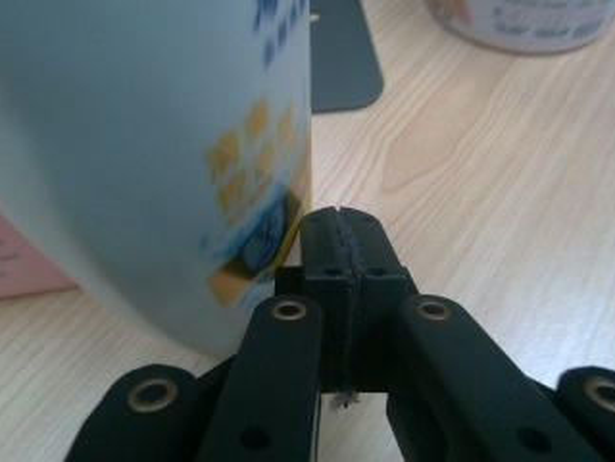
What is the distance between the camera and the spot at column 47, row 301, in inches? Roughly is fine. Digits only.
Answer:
5
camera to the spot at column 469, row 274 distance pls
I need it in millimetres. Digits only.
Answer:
143
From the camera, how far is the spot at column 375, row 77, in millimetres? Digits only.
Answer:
192
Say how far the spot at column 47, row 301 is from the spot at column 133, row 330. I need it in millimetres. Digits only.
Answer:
34
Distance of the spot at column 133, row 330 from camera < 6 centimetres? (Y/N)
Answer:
N
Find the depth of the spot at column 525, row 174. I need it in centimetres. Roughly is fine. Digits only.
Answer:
16
